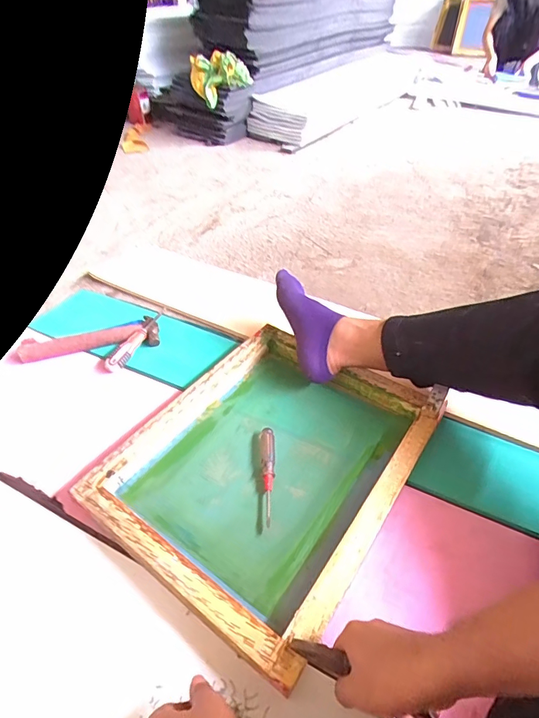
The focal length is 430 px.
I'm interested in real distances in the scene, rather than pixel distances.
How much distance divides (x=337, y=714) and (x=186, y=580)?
21.1 cm

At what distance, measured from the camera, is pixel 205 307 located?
98.2cm

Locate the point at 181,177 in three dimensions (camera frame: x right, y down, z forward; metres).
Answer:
(-0.303, -0.624, 1.468)

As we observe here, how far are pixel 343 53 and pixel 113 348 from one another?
6.460ft

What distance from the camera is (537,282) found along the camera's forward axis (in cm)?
102.9

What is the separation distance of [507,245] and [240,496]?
3.207ft

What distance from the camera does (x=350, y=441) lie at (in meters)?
0.699

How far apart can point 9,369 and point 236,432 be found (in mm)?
437

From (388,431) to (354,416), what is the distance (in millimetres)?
62

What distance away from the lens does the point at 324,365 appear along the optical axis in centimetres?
72.2

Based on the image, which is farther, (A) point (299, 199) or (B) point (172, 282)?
(A) point (299, 199)

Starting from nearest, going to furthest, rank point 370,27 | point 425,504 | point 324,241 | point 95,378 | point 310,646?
1. point 310,646
2. point 425,504
3. point 95,378
4. point 324,241
5. point 370,27

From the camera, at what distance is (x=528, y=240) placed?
3.710 feet

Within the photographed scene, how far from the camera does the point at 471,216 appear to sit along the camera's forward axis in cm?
124.4

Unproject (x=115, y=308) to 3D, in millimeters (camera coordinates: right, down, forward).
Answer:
(-333, -108, 923)

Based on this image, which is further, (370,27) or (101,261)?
(370,27)

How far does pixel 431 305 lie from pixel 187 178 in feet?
3.112

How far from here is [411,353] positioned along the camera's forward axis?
2.081 ft

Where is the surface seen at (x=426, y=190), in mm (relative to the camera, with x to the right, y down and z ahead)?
(517, -554, 1403)

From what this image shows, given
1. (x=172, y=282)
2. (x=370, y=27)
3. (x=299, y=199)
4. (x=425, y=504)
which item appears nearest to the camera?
(x=425, y=504)

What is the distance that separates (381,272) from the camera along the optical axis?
1068 mm

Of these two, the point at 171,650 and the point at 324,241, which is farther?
the point at 324,241

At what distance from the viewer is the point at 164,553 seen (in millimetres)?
528
